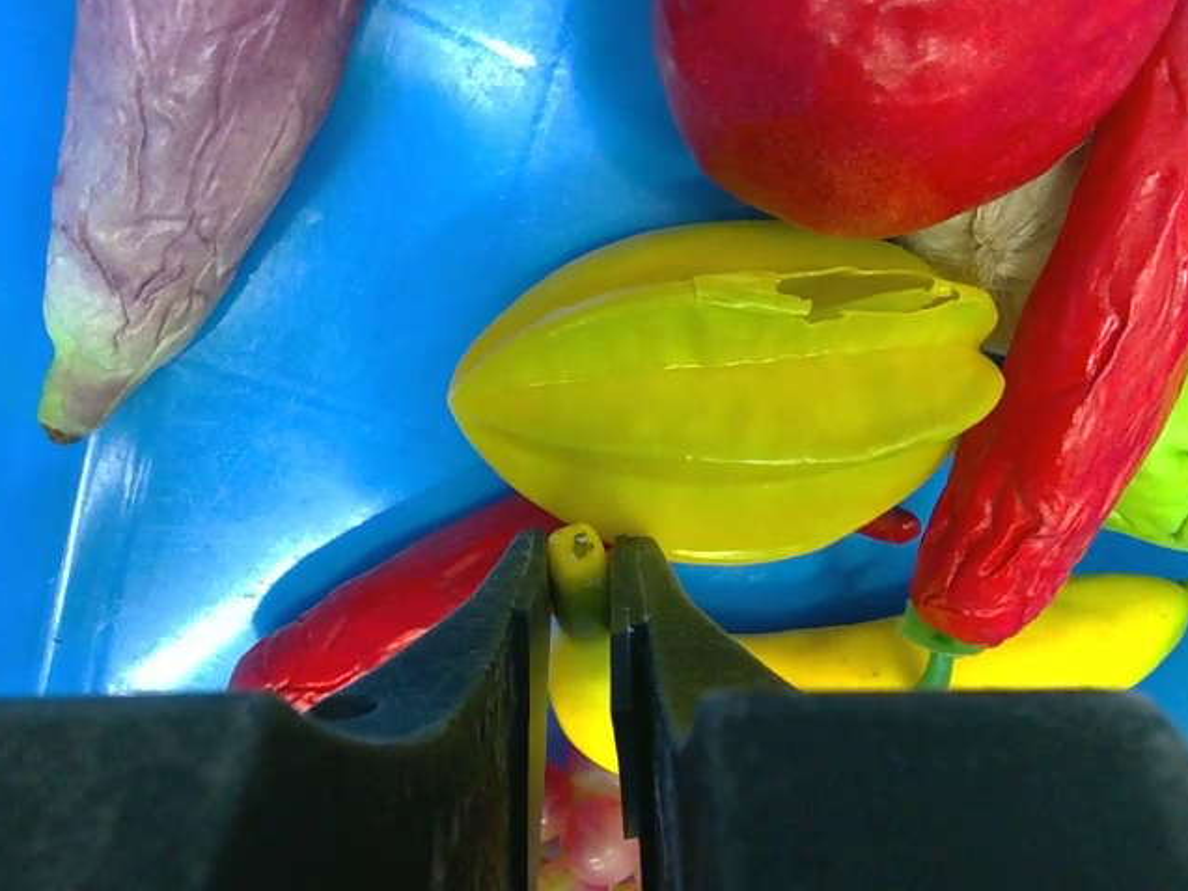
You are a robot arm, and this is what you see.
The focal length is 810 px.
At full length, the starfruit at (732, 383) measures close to 4 inches.
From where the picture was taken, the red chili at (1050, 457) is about 6 inches away.
